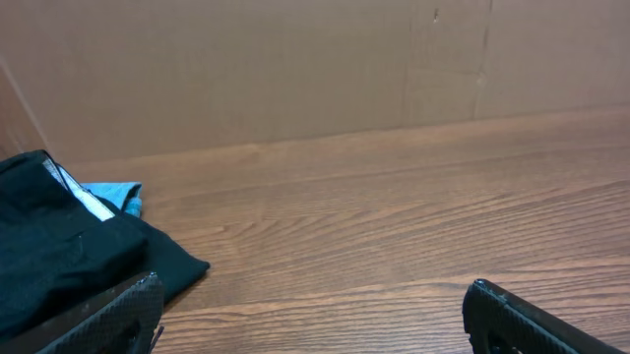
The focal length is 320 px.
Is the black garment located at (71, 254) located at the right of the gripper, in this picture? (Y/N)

N

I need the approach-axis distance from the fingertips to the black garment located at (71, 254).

approx. 139 millimeters

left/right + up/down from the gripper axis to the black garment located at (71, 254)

205 millimeters left / 102 millimeters down

